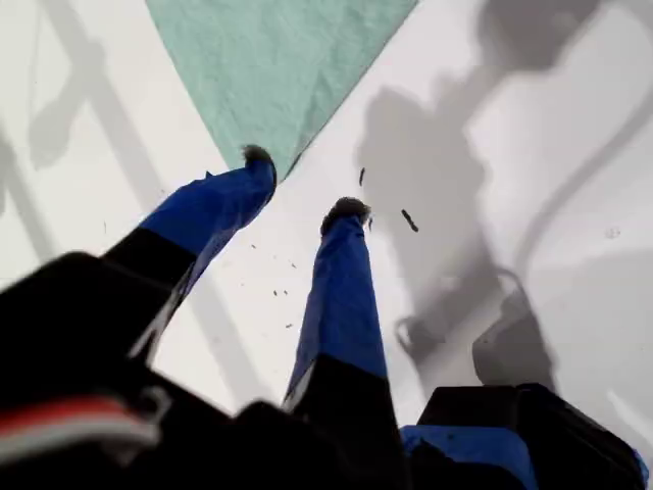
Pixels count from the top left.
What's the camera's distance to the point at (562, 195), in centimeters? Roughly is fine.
27cm
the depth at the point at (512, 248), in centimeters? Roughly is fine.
28cm
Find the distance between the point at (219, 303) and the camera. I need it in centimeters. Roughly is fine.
38cm
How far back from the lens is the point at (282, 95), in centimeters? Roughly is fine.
32cm
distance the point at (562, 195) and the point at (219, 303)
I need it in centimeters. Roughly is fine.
24cm
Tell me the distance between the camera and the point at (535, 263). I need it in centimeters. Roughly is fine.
28cm
